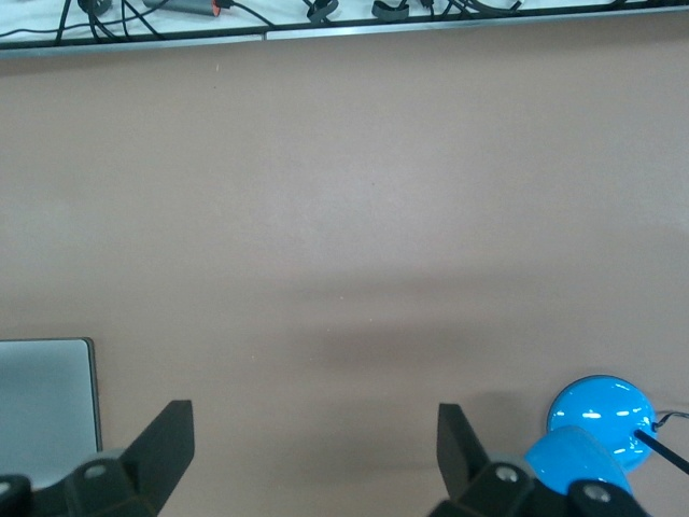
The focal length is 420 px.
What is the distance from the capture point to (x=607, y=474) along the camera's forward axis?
1.112 feet

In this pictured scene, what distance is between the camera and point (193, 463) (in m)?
0.59

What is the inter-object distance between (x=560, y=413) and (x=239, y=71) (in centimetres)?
62.7

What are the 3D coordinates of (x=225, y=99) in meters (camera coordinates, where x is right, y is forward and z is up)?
(-0.163, 0.554, 0.215)

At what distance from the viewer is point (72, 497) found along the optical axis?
0.309 feet

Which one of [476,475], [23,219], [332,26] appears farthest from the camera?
[23,219]

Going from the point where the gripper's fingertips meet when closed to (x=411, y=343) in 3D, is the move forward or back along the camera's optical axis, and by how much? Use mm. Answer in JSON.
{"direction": "forward", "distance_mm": 403}

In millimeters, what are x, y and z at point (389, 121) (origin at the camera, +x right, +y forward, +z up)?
(55, 549, 183)

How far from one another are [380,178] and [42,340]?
1.707 ft

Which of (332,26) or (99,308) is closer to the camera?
(332,26)

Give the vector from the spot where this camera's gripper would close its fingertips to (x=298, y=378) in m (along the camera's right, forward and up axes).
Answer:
(-0.056, 0.412, -0.104)

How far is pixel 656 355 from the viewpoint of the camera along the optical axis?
55.6 centimetres

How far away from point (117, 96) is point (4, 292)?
0.32 m

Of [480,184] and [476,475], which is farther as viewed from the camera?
[480,184]

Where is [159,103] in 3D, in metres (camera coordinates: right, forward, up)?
(-0.253, 0.558, 0.211)

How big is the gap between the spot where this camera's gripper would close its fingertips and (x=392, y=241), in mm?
410

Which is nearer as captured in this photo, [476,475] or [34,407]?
[476,475]

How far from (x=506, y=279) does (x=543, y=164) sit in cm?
15.9

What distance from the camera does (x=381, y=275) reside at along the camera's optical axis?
0.56m

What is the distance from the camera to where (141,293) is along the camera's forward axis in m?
0.58

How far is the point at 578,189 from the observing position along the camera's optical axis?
1.791ft

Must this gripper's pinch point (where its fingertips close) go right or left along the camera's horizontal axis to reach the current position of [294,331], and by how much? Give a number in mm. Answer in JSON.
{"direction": "left", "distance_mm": 61}

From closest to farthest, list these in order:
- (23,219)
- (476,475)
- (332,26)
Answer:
(476,475)
(332,26)
(23,219)

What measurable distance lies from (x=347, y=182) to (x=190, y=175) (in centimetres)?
21.3

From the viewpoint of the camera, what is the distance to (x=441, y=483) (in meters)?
0.58

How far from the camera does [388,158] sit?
0.55 meters

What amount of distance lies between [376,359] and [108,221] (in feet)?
1.36
